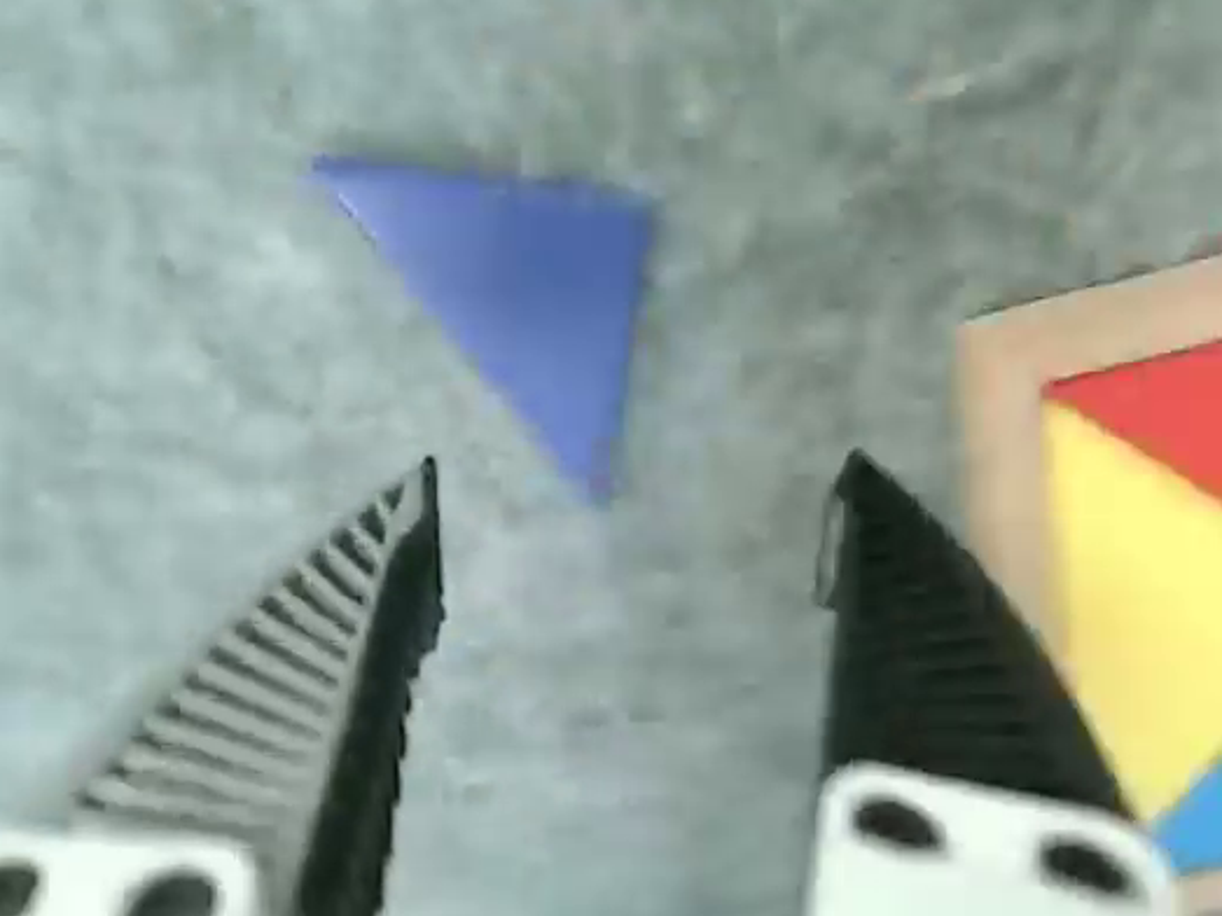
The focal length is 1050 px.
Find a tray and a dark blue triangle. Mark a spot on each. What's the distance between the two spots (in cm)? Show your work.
Tray: at (1003, 435), depth ≈ 15.9 cm
Dark blue triangle: at (519, 281), depth ≈ 15.7 cm
Gap across the image ≈ 7.6 cm
Depth gap = 15.9 − 15.7 = 0.2 cm
Total distance = √(gap across the image² + depth gap²) = √(7.6² + 0.2²) = 7.6 cm
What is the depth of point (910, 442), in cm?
16.9
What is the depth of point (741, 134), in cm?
15.2
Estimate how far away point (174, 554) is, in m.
0.171
